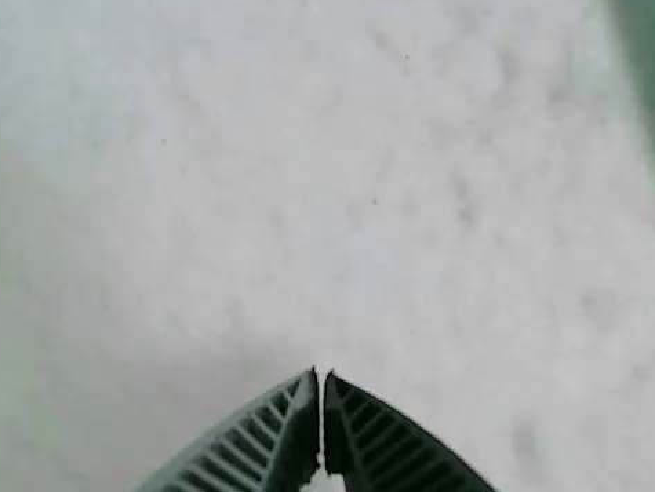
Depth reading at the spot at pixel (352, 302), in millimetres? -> 174
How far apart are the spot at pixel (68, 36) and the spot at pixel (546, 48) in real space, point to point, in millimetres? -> 148
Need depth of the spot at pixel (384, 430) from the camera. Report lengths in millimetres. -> 112
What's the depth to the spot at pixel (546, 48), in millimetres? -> 183
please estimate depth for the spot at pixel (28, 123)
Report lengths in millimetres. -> 199
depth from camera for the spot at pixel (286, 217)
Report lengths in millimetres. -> 182
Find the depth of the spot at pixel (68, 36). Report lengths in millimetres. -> 204
